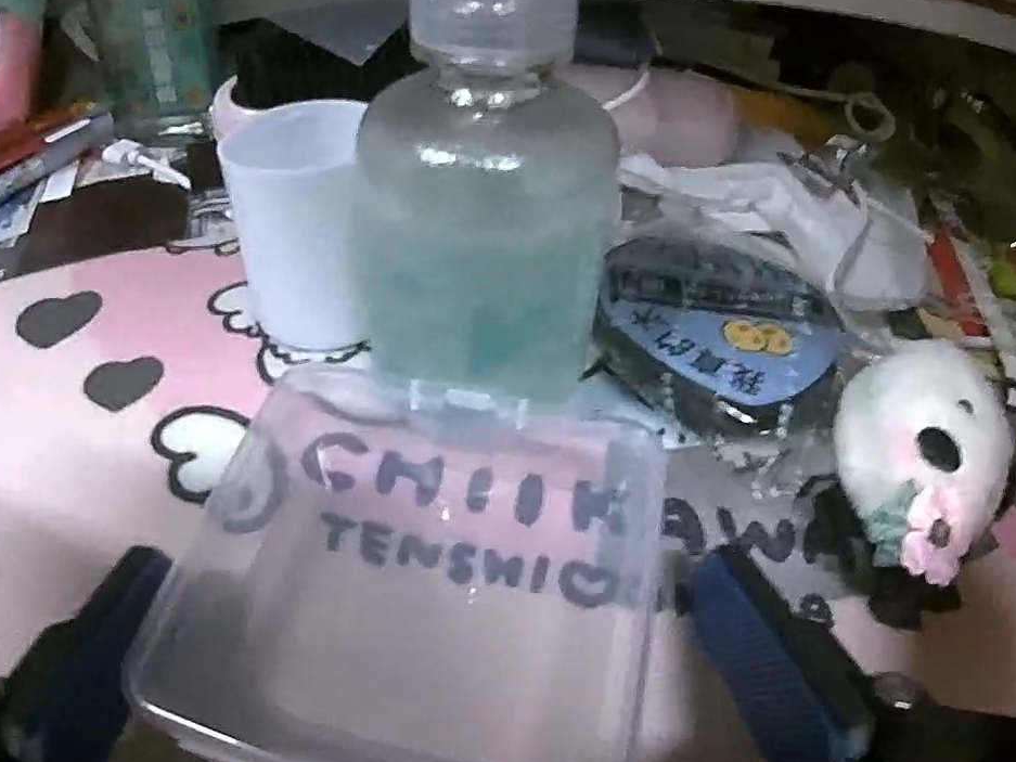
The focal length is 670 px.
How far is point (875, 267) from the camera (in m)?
0.182
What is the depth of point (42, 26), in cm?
23.5
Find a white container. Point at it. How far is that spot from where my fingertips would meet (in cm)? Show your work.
Where the fingertips would meet: pixel (441, 548), depth ~ 12.9 cm
White container: pixel (308, 302), depth ~ 15.1 cm
Forward = object depth - fingertip depth = 15.1 - 12.9 = 2.2 cm
Right of the fingertips ~ -3.1 cm
Down from the fingertips ~ -5.1 cm
Total distance = sqrt(forward**2 + right**2 + down**2) = sqrt(2.2**2 + (-3.1)**2 + (-5.1)**2) = 6.4 cm
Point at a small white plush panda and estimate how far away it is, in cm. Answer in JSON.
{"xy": [923, 430], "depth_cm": 10.4}
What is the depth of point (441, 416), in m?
0.141
